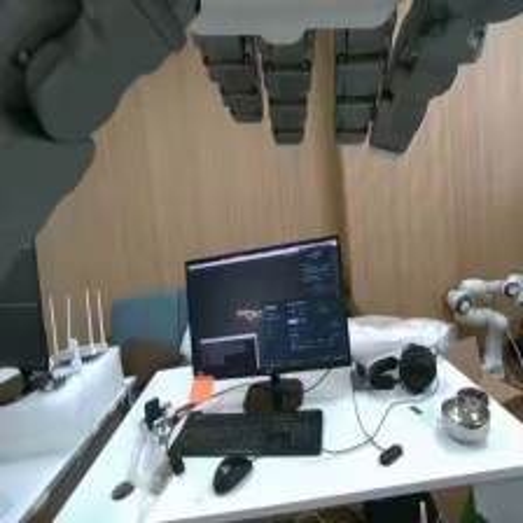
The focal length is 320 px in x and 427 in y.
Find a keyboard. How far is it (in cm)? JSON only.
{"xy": [250, 433], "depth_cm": 95.6}
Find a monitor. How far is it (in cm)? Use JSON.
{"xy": [267, 314], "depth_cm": 110.7}
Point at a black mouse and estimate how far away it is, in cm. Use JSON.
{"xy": [232, 472], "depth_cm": 79.6}
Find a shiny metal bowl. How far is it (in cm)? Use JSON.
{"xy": [465, 416], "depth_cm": 81.9}
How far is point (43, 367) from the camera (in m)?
1.03
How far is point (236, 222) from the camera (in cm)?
282.5
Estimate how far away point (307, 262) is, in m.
1.09
